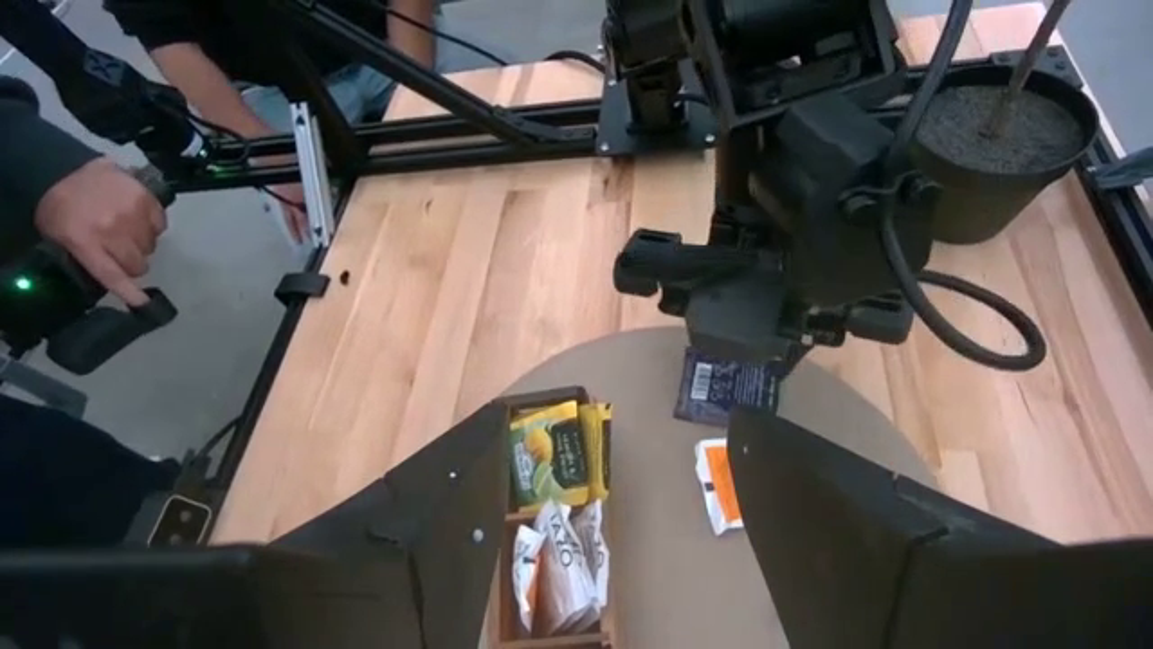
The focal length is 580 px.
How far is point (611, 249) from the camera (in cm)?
56.2
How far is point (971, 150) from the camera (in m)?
0.432
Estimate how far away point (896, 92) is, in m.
0.264
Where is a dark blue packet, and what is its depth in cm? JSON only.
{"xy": [723, 384], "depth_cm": 45.7}
